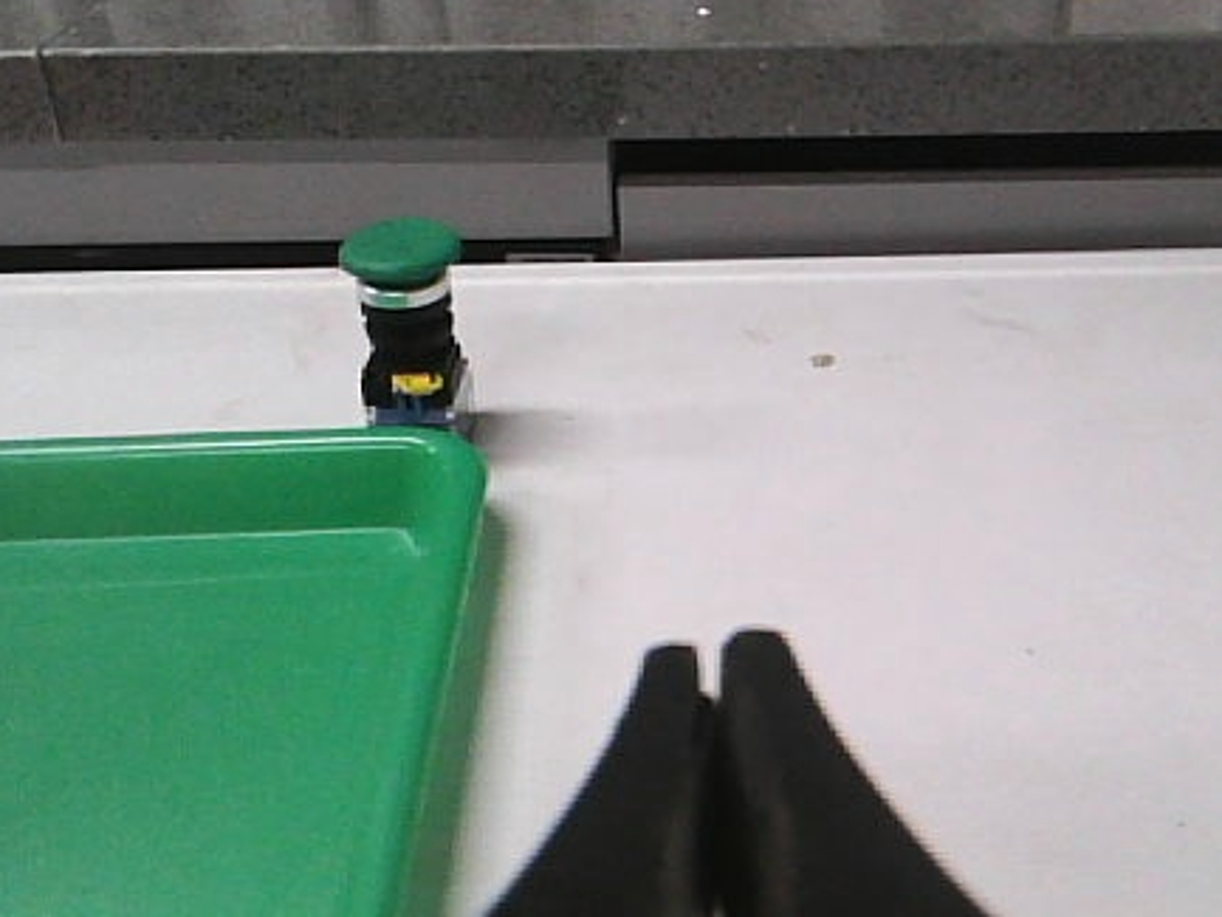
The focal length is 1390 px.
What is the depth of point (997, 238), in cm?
60.9
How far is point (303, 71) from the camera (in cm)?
55.2
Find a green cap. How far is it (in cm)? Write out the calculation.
Location: (396, 255)
Opposite edges: (340, 253), (458, 253)
Size in the image = 458 - 340 = 118 px
Physical size ~ 3.6 cm
Distance from the camera = focal length * physical size / size in the image = 1390 * 3.6 / 118 = 42.4 cm
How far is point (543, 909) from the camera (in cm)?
7.5
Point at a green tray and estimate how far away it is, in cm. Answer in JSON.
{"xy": [134, 678], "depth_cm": 37.2}
